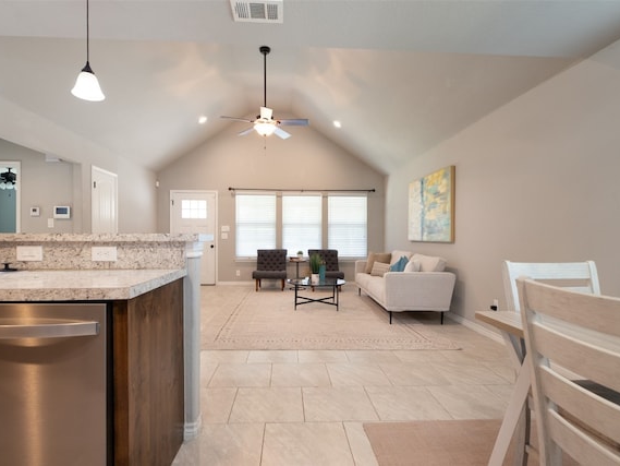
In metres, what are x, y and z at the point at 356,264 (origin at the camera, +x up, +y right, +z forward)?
(-0.63, 0.92, 5.78)

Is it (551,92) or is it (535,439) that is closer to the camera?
(535,439)

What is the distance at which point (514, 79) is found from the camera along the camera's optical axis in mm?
2757

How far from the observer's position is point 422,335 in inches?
134

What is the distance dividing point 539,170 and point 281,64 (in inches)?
145

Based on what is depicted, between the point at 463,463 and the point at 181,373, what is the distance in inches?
61.3

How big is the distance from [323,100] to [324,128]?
1233mm

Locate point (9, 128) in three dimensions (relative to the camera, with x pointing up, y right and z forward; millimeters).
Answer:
(1079, -3102, 2870)

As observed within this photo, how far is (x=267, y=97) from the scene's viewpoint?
19.2ft

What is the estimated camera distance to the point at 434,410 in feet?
6.42

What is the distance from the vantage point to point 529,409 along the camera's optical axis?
4.21 feet

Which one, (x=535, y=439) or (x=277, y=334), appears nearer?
(x=535, y=439)

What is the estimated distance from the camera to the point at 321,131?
6.58 meters

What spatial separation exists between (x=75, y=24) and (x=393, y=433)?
3.38 meters

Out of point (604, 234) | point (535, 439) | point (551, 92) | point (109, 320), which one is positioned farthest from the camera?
point (551, 92)

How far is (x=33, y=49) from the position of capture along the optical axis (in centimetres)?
263

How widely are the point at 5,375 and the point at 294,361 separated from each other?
80.4 inches

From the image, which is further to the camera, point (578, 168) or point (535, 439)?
point (578, 168)

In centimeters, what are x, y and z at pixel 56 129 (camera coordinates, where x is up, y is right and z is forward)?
(129, -317, 349)

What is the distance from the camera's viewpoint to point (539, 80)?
265cm

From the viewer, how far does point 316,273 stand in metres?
4.83

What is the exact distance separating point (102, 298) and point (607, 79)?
10.9 feet

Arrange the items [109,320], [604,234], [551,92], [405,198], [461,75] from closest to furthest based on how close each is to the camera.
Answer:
[109,320] < [604,234] < [551,92] < [461,75] < [405,198]
